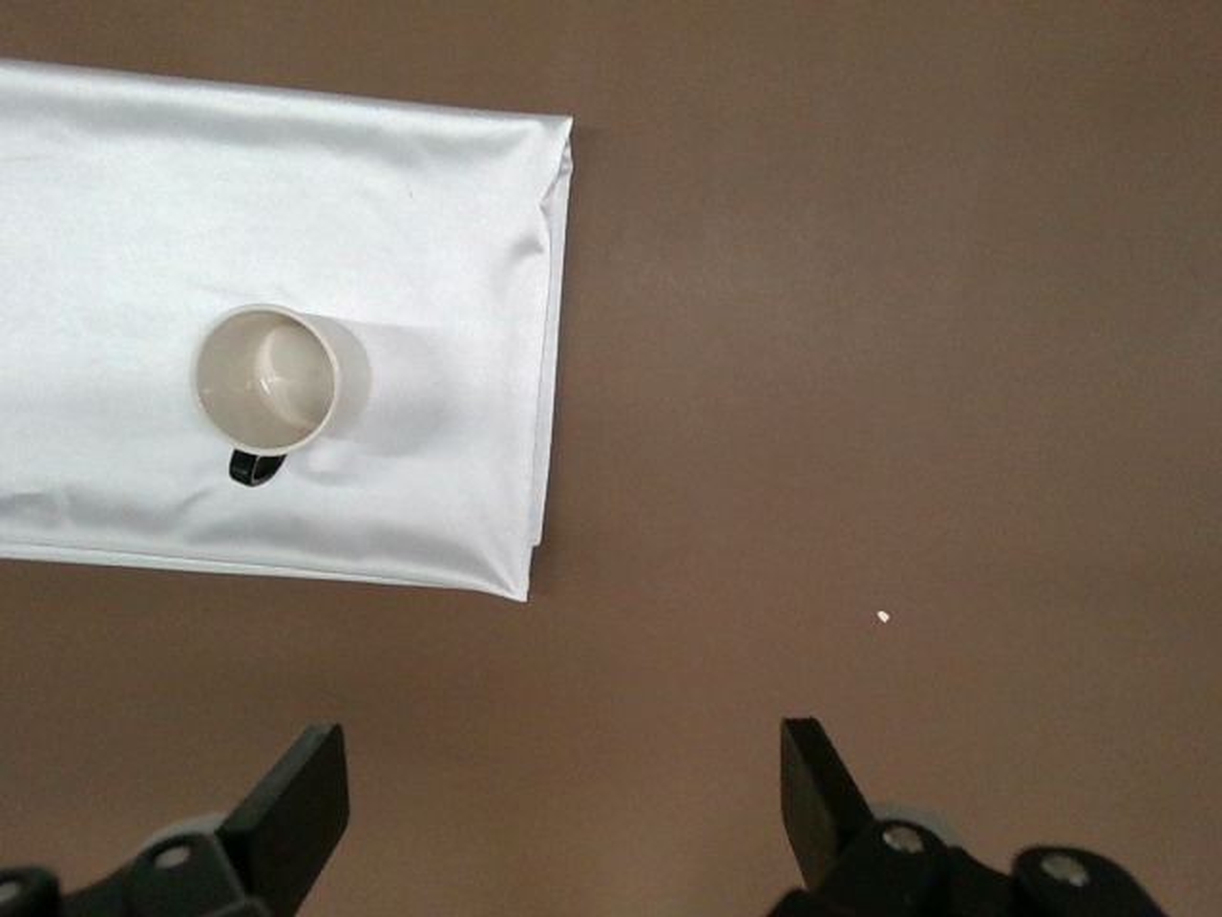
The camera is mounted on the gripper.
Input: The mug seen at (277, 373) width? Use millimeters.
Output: about 110 mm
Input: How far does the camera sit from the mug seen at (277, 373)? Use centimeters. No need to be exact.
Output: about 54 cm
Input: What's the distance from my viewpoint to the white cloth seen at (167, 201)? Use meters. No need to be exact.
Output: about 0.52 m
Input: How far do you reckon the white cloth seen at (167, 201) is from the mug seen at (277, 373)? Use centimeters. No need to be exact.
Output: about 14 cm
